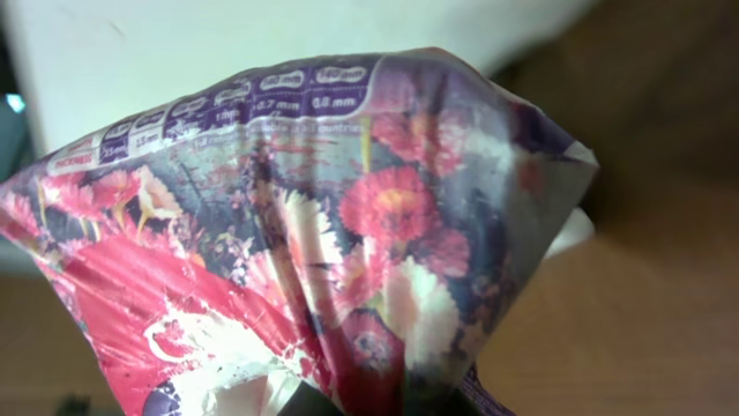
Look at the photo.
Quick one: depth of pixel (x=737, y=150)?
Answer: 18.4 centimetres
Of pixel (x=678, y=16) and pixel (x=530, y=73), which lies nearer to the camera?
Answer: pixel (x=678, y=16)
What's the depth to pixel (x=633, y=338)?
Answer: 20.3 centimetres
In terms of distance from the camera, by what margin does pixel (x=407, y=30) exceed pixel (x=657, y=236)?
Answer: 8.5 centimetres
